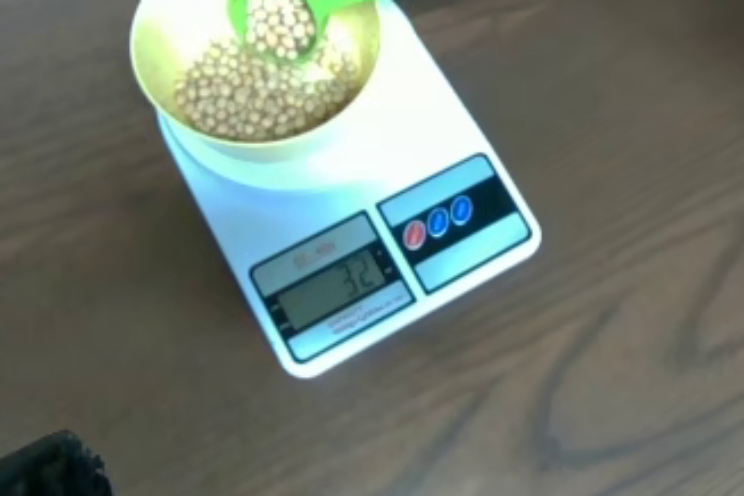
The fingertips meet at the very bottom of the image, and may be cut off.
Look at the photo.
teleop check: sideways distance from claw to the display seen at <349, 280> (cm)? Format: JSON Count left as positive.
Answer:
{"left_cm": 5.5}
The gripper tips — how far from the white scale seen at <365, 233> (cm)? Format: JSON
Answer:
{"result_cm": 29.3}
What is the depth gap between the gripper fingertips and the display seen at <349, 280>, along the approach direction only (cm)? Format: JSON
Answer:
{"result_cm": 25.4}
